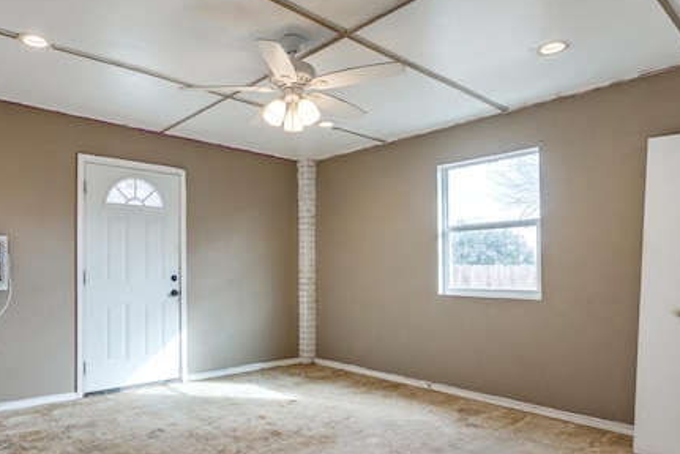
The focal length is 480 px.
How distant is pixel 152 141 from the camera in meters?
4.80

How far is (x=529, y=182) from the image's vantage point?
4392mm

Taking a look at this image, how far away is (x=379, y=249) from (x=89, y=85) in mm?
3244

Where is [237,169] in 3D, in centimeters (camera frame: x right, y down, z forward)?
(-120, -66, 555)

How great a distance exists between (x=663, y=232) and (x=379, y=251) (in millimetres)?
2581

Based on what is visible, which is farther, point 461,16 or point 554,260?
point 554,260

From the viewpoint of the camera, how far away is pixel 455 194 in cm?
490

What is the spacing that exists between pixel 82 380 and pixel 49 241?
130 cm

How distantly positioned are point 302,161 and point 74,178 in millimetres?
2755

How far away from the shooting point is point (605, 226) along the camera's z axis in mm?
3903

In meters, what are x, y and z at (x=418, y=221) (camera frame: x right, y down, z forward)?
(0.78, -0.04, 5.06)

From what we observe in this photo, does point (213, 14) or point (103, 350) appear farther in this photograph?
point (103, 350)

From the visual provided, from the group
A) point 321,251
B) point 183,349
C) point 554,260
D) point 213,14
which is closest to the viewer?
point 213,14

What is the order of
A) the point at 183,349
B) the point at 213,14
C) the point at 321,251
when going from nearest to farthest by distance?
the point at 213,14, the point at 183,349, the point at 321,251

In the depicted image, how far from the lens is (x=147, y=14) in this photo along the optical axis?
264 cm

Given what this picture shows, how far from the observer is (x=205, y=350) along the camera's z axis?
5.07m

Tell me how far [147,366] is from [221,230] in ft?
5.47

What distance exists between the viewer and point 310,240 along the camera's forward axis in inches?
241

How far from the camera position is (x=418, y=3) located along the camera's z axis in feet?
8.78

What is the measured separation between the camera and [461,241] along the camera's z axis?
15.7ft

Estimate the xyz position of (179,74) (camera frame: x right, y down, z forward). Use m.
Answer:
(-1.16, -1.08, 3.43)

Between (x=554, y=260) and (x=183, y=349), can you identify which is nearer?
(x=554, y=260)

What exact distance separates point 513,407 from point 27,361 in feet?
13.7
